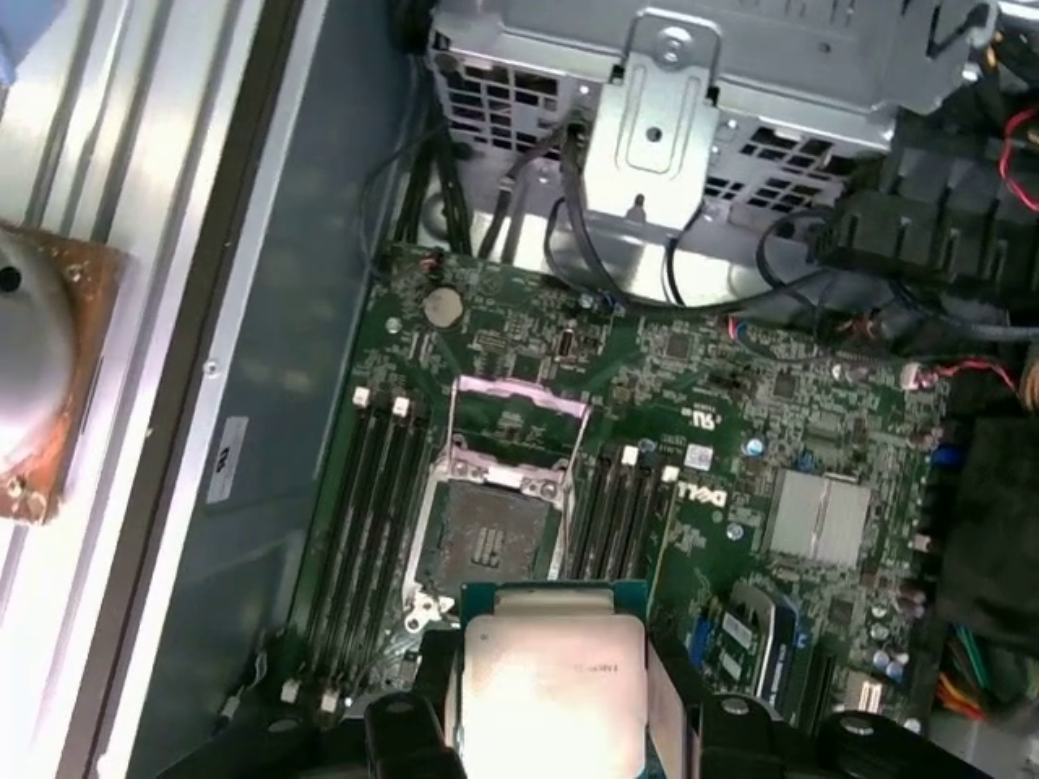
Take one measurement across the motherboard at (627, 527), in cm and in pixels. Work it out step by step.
Real size: about 30.1 cm
Edges: (326, 467), (903, 583)
Apparent size = sqrt((903 - 326)^2 + (583 - 467)^2) = 589 px
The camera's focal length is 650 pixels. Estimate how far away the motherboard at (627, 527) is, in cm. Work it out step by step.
Distance from the camera = focal length * real size / apparent size = 650 * 30.1 / 589 = 33.2 cm
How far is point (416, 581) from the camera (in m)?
0.326
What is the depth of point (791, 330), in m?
0.341
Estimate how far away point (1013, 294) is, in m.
0.265
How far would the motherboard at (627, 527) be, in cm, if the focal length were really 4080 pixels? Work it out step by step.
Distance from the camera = focal length * real size / apparent size = 4080 * 30.1 / 589 = 208.5 cm
